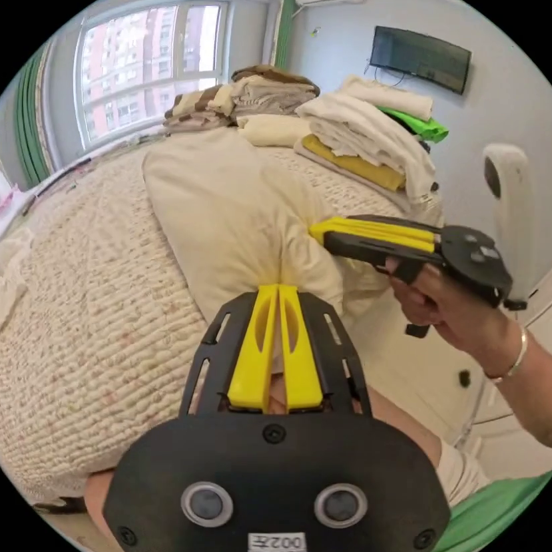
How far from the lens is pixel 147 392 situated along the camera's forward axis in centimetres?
12.3

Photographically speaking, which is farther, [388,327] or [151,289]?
[388,327]

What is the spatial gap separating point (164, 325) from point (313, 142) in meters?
0.511

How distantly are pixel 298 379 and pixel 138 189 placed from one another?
463 mm

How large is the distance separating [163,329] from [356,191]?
38.6 cm

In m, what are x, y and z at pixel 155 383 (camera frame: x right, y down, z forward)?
(-0.107, 0.092, 0.129)

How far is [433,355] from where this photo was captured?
0.763 meters

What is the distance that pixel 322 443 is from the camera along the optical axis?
0.039m

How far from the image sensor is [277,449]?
0.039m

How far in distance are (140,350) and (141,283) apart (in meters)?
0.073

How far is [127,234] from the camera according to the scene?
226 mm

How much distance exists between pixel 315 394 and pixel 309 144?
534mm

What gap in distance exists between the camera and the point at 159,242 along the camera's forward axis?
0.722 feet

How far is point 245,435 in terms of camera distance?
1.66 inches

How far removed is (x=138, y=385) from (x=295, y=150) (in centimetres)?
58.4

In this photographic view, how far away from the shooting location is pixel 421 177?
29.1 centimetres

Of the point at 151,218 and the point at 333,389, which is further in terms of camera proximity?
the point at 151,218

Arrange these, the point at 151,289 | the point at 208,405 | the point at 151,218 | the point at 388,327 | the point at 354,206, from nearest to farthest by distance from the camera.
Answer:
the point at 208,405 < the point at 151,289 < the point at 151,218 < the point at 354,206 < the point at 388,327

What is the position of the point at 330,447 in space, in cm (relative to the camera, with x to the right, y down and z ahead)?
(1.5, 4.8, 3.8)

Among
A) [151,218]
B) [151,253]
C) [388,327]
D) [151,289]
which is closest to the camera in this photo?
[151,289]

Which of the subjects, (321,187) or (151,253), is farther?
(321,187)

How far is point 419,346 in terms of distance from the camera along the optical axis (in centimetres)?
79.6

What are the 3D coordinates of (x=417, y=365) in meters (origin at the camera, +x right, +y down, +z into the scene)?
(0.725, 0.451, 0.734)
